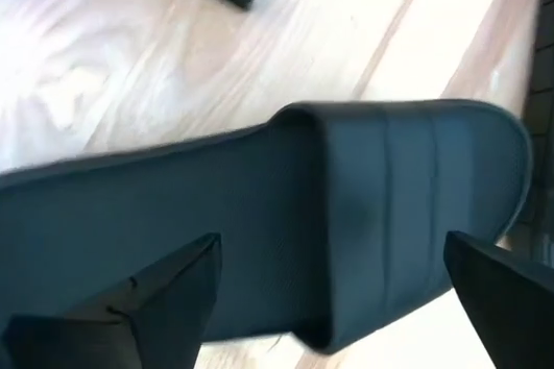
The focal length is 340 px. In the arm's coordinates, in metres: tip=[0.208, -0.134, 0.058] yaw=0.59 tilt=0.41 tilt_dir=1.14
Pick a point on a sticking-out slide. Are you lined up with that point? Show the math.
Sticking-out slide: at (106, 207)
Going straight down, the gripper lands at: (282, 209)
Error right in the image ≈ -0.077 m
Error up in the image ≈ 0.006 m
Image right, in the arm's axes = (cos(yaw), sin(yaw)) = (cos(0.59), sin(0.59)) = (0.831, 0.556)
Image up, in the arm's axes = (-sin(yaw), cos(yaw)) = (-0.556, 0.831)
Move = error right × image right + error up × image up = -0.077 × (0.831, 0.556) + 0.006 × (-0.556, 0.831) = (-0.067, -0.038) m
New position = tip + move = (0.208, -0.134) + (-0.067, -0.038) = (0.141, -0.172) m
Length of the move = √((-0.067)² + (-0.038)²) = 0.077 m
Lined up (within 0.02 m)? 0.077 ≥ 0.02, so no
